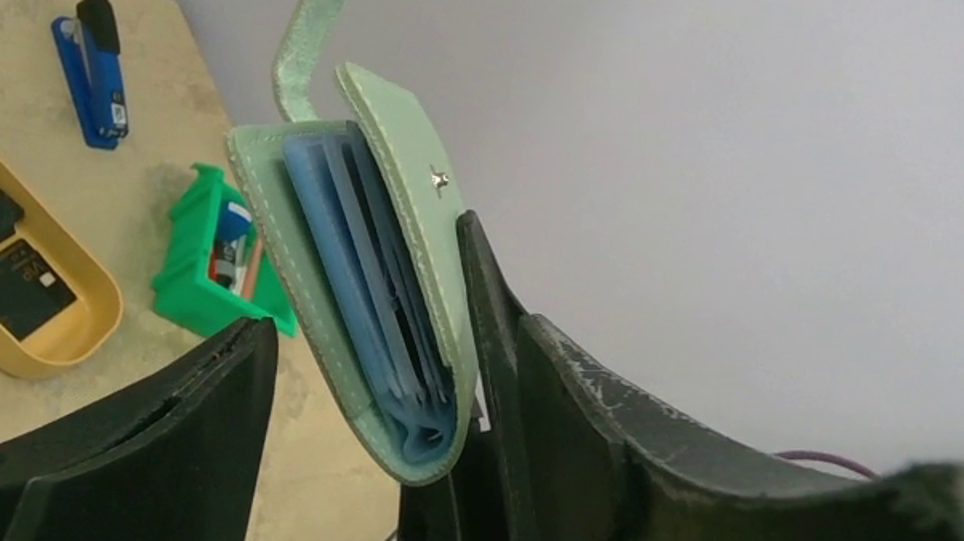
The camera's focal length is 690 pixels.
What's the approach distance from the fingertips to the wallet at [351, 192] (centimeters)?
Answer: 0.8
My fingers vs the wallet at [351, 192]: how far apart, left to right (centimeters)?
Answer: left 0.7
